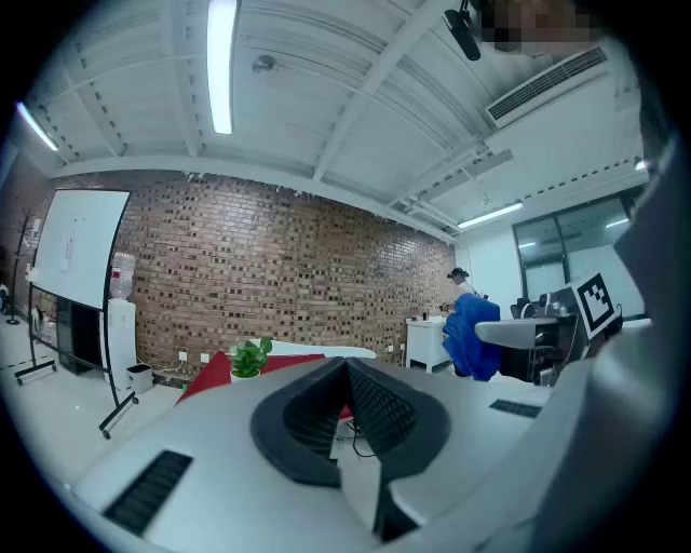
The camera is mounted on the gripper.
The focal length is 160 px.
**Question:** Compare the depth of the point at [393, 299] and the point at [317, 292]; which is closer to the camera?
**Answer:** the point at [317, 292]

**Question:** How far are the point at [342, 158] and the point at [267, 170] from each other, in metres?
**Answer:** Roughly 1.18m in a straight line.

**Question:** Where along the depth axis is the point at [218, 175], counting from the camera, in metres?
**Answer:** Maybe 1.77m.

